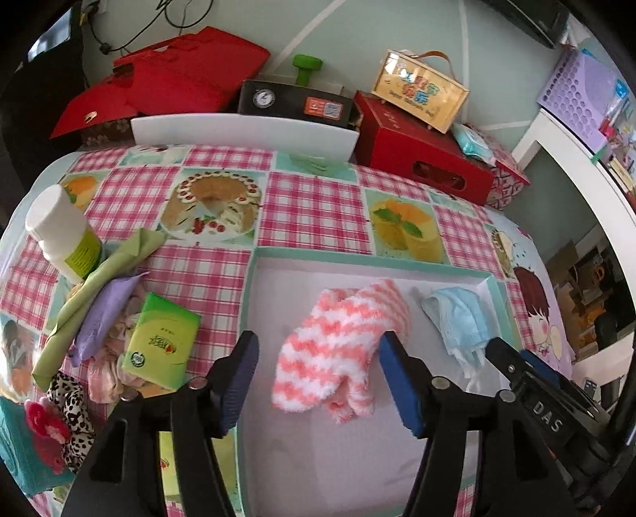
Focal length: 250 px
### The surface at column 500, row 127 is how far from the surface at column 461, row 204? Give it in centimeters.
51.0

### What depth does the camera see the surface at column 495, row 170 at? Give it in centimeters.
47.2

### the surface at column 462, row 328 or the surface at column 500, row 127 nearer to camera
surface at column 462, row 328

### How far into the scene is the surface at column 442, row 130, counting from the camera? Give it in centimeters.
42.3

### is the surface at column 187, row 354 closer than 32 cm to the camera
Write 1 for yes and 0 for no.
1

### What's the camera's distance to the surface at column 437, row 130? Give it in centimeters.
42.9

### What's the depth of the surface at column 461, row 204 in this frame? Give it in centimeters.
37.7

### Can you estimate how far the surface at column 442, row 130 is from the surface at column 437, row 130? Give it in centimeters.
1.1

